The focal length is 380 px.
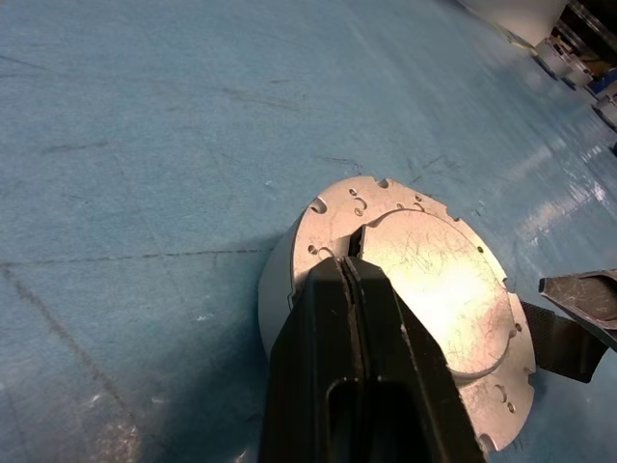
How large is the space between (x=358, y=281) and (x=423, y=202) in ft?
0.23

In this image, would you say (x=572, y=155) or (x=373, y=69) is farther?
(x=572, y=155)

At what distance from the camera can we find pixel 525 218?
30.0 centimetres

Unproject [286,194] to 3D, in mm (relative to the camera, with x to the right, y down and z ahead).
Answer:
(-10, -18, 167)

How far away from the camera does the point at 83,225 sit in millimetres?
113

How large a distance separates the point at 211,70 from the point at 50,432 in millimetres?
162

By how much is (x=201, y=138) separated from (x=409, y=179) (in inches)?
5.00

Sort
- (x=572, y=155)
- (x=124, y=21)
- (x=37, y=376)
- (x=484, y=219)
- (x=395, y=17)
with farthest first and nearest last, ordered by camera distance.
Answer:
(x=572, y=155) → (x=395, y=17) → (x=484, y=219) → (x=124, y=21) → (x=37, y=376)

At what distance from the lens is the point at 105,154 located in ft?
0.42

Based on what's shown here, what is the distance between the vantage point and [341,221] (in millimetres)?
121

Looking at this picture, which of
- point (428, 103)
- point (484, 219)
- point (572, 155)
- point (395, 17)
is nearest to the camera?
point (484, 219)

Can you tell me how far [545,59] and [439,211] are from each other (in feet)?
2.57

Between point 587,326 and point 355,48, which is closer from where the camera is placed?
point 587,326

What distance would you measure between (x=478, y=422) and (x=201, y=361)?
79 millimetres

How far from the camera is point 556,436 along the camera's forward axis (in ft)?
0.57

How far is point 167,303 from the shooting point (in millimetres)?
114

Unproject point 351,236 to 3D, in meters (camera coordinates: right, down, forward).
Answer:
(0.013, 0.001, 0.119)

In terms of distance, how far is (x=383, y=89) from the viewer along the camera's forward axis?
284 millimetres

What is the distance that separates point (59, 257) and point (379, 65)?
0.28 metres

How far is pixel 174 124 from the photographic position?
0.15 meters

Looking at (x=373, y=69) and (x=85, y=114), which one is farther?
(x=373, y=69)

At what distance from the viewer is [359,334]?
69mm

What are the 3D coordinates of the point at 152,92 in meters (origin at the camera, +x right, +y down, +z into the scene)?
(-0.066, -0.060, 0.157)
